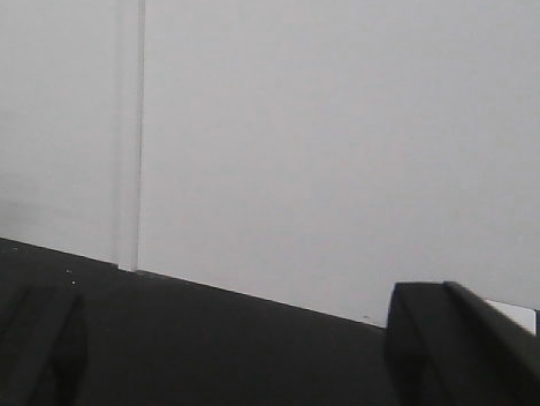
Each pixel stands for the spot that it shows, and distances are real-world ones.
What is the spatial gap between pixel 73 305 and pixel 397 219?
25.67 inches

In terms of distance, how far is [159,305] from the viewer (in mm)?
770

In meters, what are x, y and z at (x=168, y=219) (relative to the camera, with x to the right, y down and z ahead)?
(-0.151, 0.025, 0.837)

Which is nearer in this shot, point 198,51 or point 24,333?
point 24,333

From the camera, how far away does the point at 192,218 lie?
82.4 centimetres

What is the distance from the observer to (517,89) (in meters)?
0.65

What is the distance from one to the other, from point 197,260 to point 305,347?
0.22 metres

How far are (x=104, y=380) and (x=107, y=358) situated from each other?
0.04 metres

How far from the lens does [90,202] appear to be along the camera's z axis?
0.87m

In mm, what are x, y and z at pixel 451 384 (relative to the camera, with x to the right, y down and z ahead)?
(27, 27, 88)

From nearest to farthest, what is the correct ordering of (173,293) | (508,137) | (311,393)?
1. (311,393)
2. (508,137)
3. (173,293)

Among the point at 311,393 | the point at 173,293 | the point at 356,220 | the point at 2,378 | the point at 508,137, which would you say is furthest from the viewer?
the point at 173,293

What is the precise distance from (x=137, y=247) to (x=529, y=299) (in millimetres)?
534

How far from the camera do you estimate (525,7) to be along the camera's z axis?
2.071 ft

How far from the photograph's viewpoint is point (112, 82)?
0.81 metres

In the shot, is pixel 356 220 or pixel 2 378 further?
pixel 356 220

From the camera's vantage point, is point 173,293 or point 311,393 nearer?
point 311,393

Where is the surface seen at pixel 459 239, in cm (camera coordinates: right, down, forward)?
(23.0, 4.3, 71.3)

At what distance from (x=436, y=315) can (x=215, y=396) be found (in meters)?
0.52

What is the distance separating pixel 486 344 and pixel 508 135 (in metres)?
0.63

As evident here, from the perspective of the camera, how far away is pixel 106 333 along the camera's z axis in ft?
2.25

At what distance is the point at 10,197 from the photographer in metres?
0.92

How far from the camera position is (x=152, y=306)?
30.09 inches
